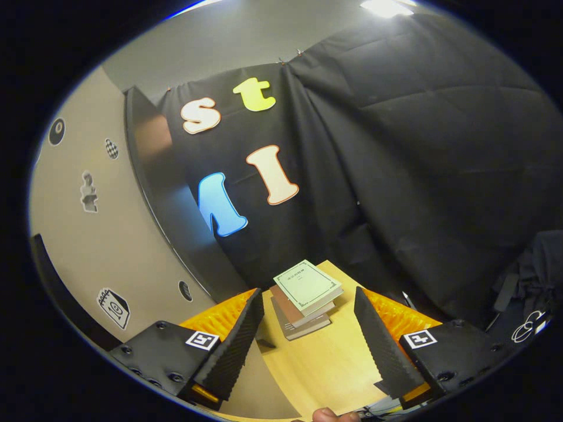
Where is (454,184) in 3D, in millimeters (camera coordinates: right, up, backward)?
(539, 102, -400)

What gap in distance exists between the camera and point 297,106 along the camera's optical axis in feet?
2.55

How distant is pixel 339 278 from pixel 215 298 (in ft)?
1.68

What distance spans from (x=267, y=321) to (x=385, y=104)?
39.04 inches

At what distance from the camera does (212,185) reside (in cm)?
73.4

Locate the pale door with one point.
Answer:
[90,235]

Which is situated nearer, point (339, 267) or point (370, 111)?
point (370, 111)

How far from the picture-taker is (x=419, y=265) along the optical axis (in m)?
0.58

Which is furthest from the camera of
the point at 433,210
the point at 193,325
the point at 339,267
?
the point at 339,267

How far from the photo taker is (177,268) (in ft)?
0.94

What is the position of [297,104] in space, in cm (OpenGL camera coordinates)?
(5.8, 58.7, -77.4)

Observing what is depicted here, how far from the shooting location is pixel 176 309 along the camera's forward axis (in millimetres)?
211

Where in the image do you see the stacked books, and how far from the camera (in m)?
(307, 296), 0.513 m

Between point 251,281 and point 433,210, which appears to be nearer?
point 433,210

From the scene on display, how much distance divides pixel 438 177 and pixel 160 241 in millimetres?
759

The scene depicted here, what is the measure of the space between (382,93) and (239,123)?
61.7cm

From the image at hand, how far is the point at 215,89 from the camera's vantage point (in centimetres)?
72.3

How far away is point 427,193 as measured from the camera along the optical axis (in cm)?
49.0

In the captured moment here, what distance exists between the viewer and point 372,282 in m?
0.84
